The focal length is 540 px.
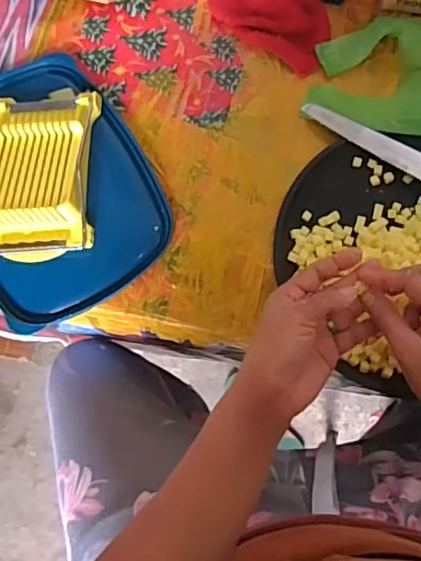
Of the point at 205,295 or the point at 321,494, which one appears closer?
the point at 321,494

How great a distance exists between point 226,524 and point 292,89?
46.7cm

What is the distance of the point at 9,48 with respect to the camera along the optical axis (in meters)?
0.707

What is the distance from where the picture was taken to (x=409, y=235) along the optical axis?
0.540 metres

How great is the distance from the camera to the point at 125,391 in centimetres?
63.7

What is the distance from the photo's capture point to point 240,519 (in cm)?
40.4

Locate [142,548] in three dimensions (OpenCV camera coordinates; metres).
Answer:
(-0.043, 0.178, 0.394)

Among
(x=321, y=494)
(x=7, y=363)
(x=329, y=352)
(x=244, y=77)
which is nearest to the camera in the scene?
(x=329, y=352)

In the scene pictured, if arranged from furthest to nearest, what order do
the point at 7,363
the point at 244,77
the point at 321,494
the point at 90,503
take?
1. the point at 7,363
2. the point at 244,77
3. the point at 90,503
4. the point at 321,494

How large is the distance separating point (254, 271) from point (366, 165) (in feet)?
0.572

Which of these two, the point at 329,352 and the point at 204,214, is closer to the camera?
the point at 329,352

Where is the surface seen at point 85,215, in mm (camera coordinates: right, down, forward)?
(-134, -74, 617)

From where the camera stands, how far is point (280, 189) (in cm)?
59.5

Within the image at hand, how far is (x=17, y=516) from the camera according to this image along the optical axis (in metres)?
1.337

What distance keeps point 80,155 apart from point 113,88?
0.383 ft

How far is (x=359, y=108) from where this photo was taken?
23.04 inches

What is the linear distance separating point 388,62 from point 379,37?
0.113ft

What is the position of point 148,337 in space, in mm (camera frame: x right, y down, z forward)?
(-67, 63, 647)

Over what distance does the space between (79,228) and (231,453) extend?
1.015ft

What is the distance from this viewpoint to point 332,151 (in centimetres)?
58.5

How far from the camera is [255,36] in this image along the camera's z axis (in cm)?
64.5

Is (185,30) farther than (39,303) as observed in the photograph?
Yes
